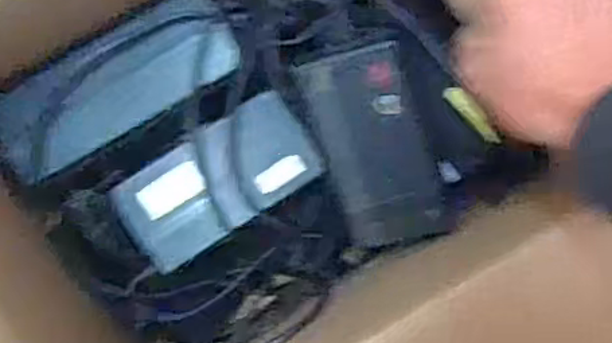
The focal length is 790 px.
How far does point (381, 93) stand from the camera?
1.972 feet

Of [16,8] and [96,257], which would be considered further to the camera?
[96,257]

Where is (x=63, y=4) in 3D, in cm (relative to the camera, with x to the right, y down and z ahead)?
(-18.3, -12.7, 61.5)

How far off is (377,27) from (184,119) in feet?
0.553

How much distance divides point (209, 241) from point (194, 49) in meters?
0.153

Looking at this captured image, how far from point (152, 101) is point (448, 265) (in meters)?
0.267

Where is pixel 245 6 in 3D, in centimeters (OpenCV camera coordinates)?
(-4.8, -13.2, 63.3)

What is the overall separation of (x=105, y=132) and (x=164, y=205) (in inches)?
3.05

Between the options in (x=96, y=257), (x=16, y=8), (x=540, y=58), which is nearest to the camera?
(x=540, y=58)

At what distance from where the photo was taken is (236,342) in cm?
67.9

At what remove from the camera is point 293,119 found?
63.3 centimetres

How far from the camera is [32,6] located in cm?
60.1

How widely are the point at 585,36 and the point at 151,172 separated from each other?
37.1 cm

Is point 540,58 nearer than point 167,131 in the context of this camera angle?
Yes

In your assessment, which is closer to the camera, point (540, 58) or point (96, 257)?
point (540, 58)

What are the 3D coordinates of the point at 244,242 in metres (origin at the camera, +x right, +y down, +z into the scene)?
(-0.051, 0.060, 0.673)

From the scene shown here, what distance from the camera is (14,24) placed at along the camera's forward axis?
0.599 m

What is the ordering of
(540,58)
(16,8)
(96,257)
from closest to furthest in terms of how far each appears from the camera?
(540,58) < (16,8) < (96,257)

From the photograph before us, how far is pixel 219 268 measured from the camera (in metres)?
0.674

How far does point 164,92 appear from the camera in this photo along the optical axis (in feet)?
2.106

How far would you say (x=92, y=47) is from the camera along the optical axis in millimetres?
638

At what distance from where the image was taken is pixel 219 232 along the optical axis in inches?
25.19

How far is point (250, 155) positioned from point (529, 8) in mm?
296
